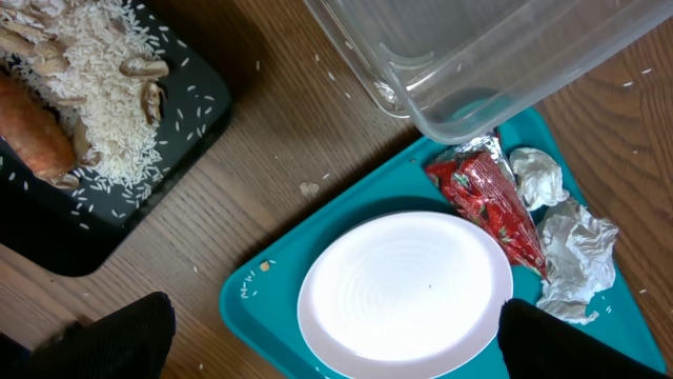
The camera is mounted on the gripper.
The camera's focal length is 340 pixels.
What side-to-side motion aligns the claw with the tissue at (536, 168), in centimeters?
right by 15 cm
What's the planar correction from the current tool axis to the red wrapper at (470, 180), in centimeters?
right by 10 cm; down by 3 cm
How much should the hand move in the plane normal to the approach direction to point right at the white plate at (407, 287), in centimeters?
right by 6 cm; down by 14 cm
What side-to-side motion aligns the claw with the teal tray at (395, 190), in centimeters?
right by 5 cm
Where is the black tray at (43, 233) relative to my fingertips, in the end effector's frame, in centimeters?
left by 22 cm; down by 7 cm; forward by 14 cm
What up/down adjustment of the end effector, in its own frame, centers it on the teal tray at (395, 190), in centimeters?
down by 5 cm
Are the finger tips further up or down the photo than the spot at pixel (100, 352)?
up
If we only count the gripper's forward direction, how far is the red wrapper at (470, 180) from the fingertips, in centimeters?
15 cm
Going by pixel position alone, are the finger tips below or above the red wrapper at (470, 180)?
below
